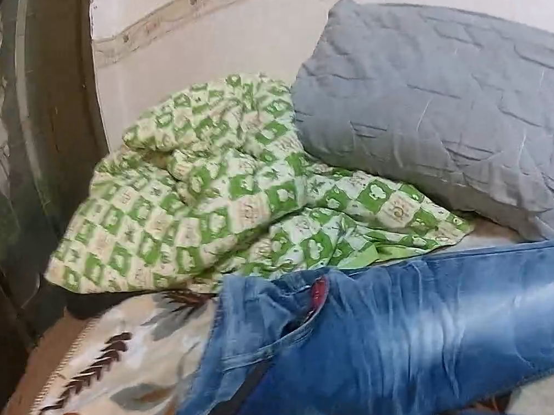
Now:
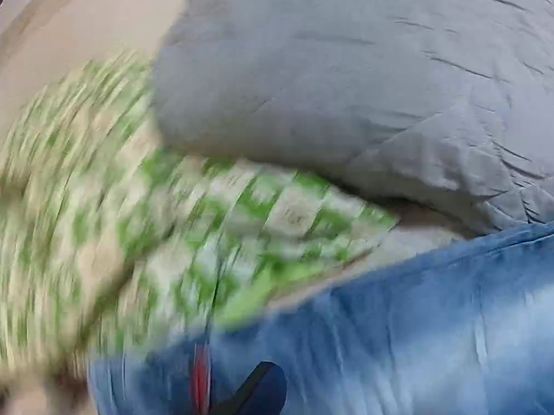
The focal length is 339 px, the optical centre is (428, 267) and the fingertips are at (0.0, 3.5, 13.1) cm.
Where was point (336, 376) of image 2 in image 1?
[415, 306]
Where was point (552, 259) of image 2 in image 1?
out of view
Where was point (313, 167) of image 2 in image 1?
[413, 182]
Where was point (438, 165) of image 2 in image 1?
[503, 187]
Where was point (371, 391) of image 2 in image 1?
[438, 318]
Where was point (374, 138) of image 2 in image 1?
[459, 164]
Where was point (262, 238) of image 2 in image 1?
[372, 226]
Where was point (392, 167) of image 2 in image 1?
[470, 185]
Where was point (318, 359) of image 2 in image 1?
[405, 295]
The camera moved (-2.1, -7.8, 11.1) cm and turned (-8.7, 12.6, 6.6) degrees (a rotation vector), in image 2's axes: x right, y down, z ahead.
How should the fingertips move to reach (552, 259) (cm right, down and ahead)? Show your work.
In image 1: out of view, so can't triangulate
Estimated depth ~ 28.0 cm
Right of the camera ~ 10.7 cm
Down from the camera ~ -0.7 cm
Offset = (right, down, depth) - fingertips = (10.7, -0.7, 28.0) - (0.0, 3.5, 13.1) = (10.7, -4.2, 14.9) cm
Between the fingers? no
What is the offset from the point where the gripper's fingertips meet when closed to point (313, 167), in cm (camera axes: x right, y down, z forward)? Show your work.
In image 1: (413, 182)
Lens distortion: too large to triangulate
Estimated depth ~ 30.0 cm
Right of the camera ~ -11.0 cm
Down from the camera ~ -9.6 cm
Offset = (right, down, depth) - fingertips = (-11.0, -9.6, 30.0) - (0.0, 3.5, 13.1) = (-11.0, -13.1, 16.9) cm
Between the fingers? no
